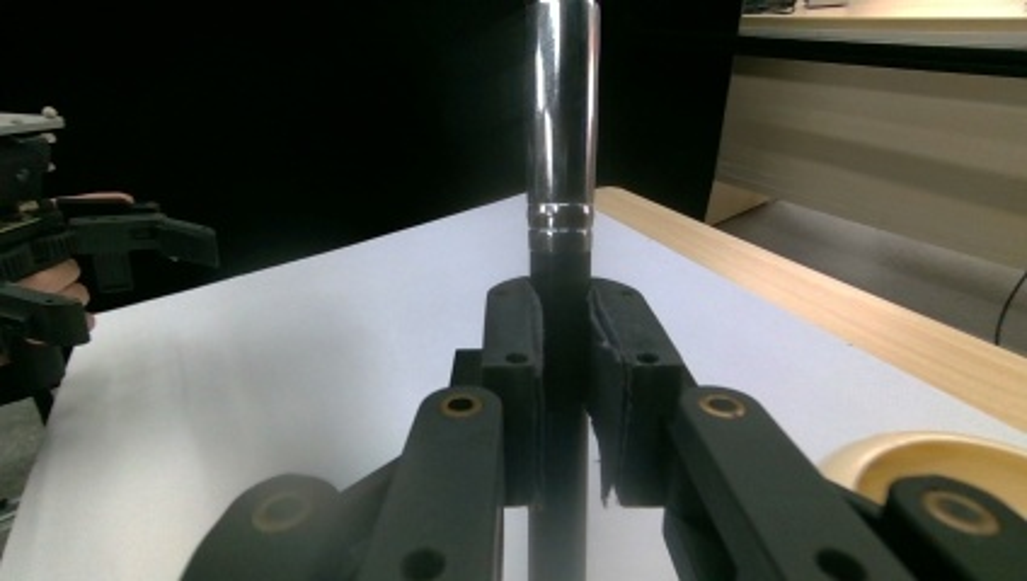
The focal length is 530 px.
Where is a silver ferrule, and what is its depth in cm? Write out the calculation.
Position in the image: (572, 119)
Endpoints: (529, 127), (594, 127)
Span in the image = 594 - 529 = 65 px
Physical span: about 1.1 cm
Depth = focal length * physical span / span in the image = 530 * 1.1 / 65 = 9.0 cm
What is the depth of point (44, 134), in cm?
30.2
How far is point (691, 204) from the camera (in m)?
1.35
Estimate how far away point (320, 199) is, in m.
0.79
